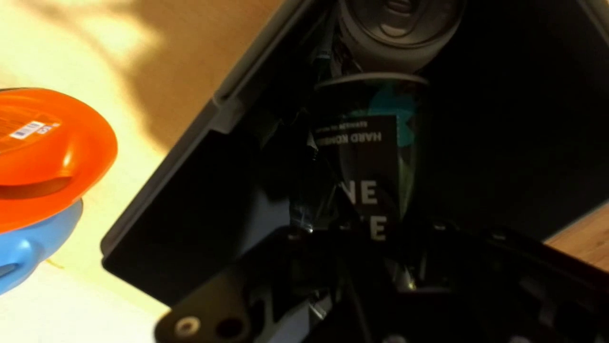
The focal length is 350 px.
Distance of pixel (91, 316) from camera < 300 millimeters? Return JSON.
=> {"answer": false}
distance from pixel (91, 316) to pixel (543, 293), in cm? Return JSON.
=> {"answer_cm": 77.4}
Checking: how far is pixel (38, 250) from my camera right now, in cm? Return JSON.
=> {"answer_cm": 49.1}
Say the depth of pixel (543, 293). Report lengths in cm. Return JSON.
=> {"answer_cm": 10.5}
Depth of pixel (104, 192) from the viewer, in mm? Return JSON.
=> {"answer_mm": 581}
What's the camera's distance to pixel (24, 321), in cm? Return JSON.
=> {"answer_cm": 59.1}
